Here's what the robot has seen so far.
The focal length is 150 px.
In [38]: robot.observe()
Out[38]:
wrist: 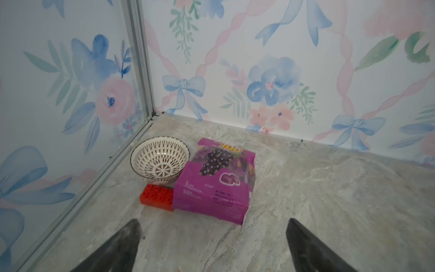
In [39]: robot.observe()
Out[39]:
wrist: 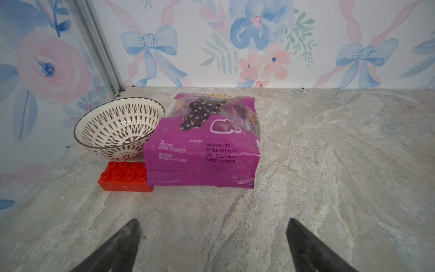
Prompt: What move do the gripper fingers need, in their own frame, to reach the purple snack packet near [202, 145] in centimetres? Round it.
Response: 1 cm to the left, 1 cm up, 8 cm forward.

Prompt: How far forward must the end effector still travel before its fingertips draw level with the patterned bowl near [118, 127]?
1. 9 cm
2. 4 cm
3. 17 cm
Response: 3.

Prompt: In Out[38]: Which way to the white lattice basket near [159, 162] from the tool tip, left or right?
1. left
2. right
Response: 1.

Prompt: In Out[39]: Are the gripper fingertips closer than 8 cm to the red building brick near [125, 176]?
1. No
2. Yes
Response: 1.

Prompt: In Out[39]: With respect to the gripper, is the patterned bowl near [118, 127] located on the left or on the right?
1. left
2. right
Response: 1.

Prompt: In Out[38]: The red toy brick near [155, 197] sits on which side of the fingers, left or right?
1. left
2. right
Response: 1.

